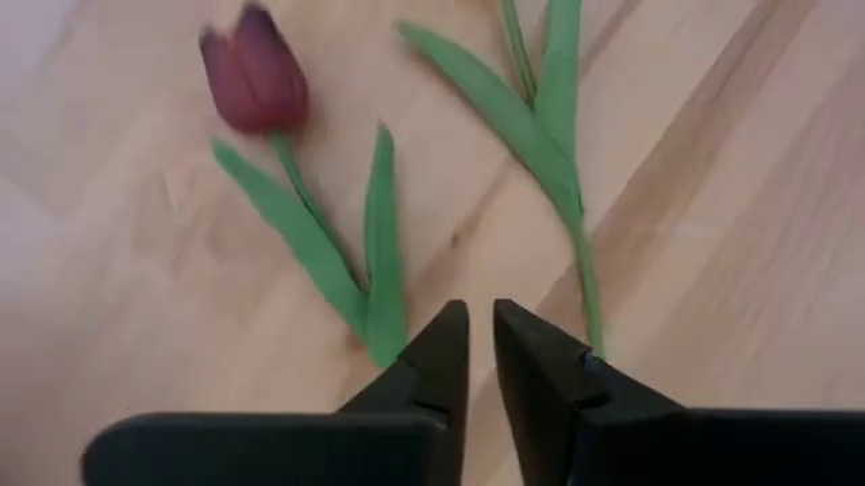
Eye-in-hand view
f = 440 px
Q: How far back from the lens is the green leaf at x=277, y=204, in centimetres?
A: The camera is 17.5 cm from the green leaf at x=277, y=204.
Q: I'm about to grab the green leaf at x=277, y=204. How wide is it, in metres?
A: roughly 0.014 m
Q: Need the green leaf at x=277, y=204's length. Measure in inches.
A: About 3.6 in, I think.
